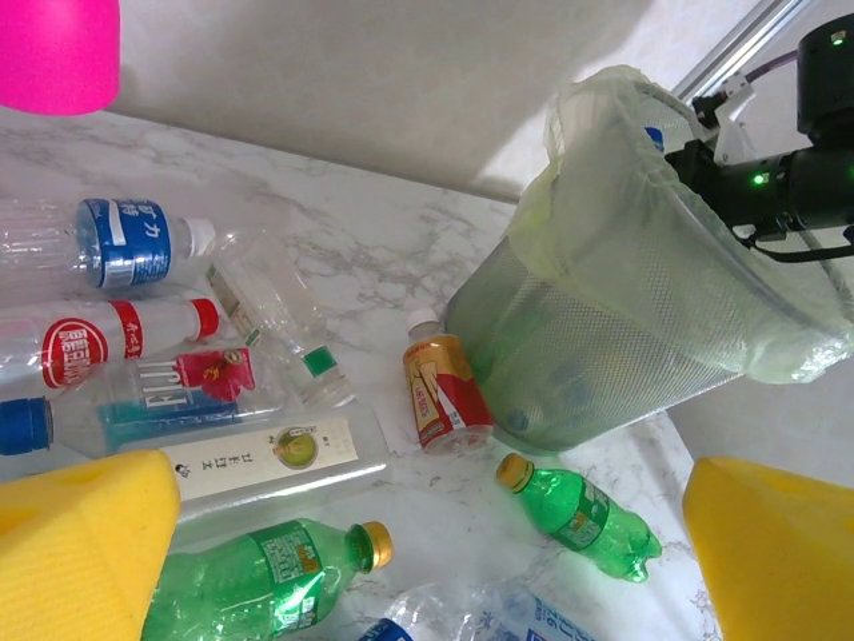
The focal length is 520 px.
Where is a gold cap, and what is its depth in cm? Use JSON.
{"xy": [514, 473], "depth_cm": 46.4}
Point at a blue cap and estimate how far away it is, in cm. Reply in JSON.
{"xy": [24, 417], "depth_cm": 28.6}
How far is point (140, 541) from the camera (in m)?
0.086
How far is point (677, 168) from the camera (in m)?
0.401
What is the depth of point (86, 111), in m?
0.297
